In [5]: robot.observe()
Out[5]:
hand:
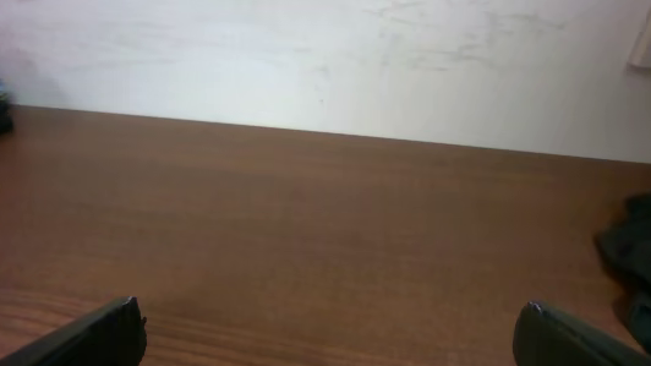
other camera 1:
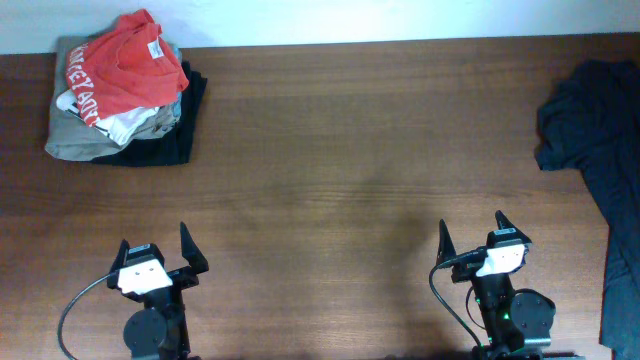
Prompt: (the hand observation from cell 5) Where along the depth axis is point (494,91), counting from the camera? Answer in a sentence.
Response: It's roughly 0.559 m from the lens.

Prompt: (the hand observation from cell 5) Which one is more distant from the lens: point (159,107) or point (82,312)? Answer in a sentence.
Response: It would be point (159,107).

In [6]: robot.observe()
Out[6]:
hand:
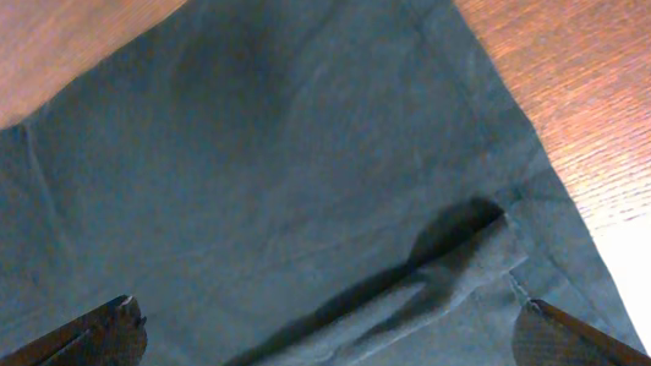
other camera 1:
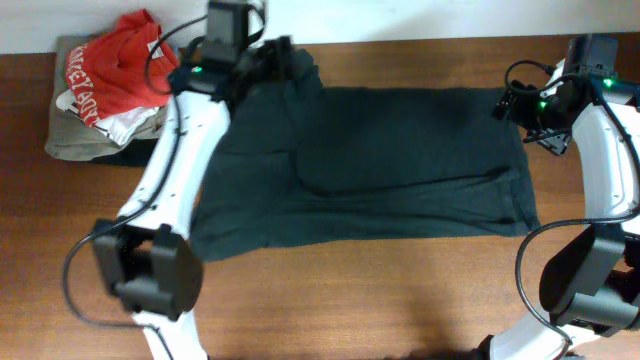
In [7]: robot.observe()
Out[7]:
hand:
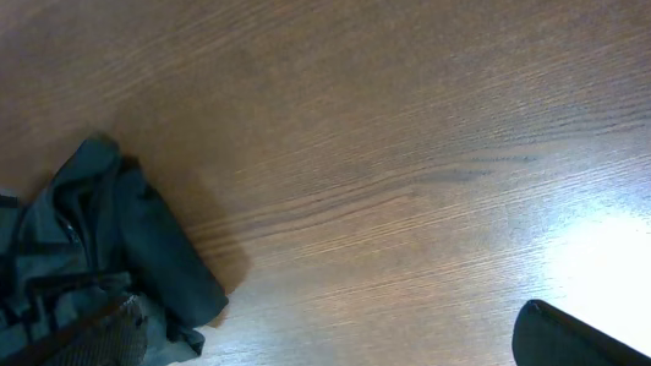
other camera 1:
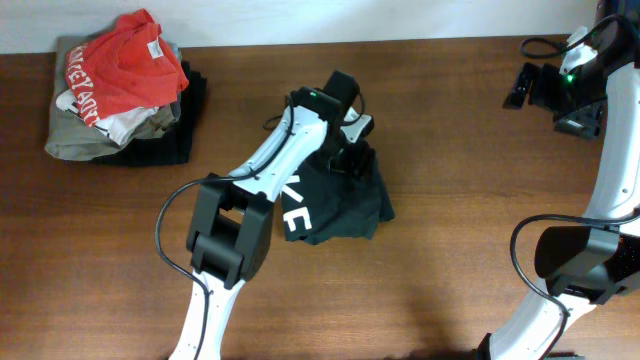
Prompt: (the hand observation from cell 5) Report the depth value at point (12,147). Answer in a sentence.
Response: Its depth is about 0.535 m.

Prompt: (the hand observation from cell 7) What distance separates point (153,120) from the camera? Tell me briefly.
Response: Depth: 0.372 m.

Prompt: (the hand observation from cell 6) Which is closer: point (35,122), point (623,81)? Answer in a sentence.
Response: That would be point (623,81).

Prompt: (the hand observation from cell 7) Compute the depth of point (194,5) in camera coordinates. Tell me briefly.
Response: 0.334 m.

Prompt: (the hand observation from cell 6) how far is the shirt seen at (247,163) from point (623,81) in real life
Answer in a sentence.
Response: It comes to 0.231 m.

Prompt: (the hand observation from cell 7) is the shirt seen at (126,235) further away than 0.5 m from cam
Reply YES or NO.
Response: NO

